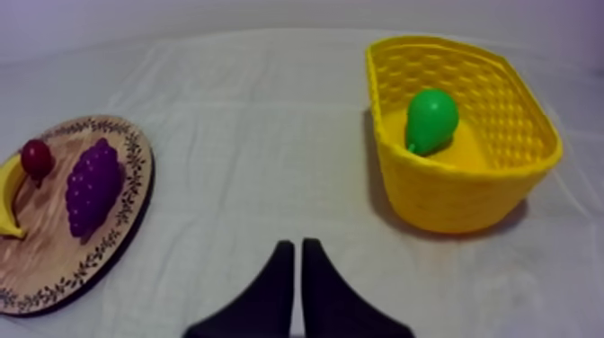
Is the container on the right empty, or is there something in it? It has one green, pear-shaped item in it.
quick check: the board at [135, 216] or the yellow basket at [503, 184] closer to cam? yellow basket
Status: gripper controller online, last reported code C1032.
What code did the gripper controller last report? C1032
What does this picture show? A dark gripper faces a white-covered surface with a round plate of fruit on the left and a yellow basket holding a green pear-shaped item on the right.
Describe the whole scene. A pale, slightly creased covering lies over the surface. On the left is a round wooden-looking plate with a leafy border, holding a banana, a small red fruit and a bunch of purple grapes, while a yellow woven-look basket on the right holds a green pear-shaped item. The dark tips of a gripper show at the bottom centre.
